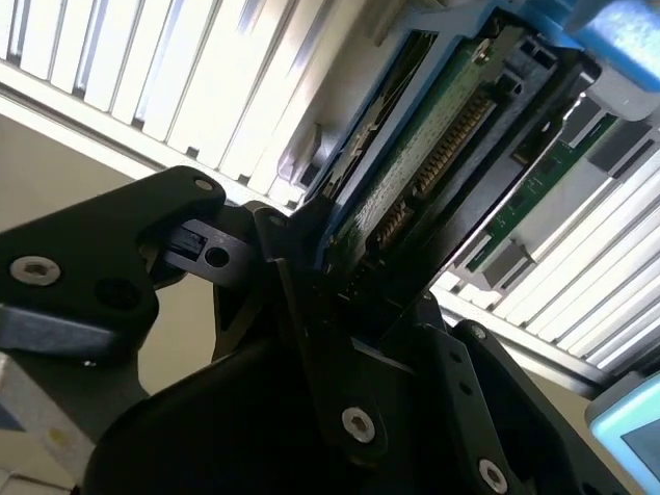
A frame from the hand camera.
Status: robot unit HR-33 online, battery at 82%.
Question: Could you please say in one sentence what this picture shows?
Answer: A black gripper is positioned at a blue-framed piece of electronics with exposed connectors, above a shiny ribbed surface.

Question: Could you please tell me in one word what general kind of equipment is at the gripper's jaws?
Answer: Electronics

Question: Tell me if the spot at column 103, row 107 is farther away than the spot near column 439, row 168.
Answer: Yes.

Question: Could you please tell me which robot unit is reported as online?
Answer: The robot unit reported as online is HR-33.

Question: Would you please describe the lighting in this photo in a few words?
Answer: Bright glare with dark shadows

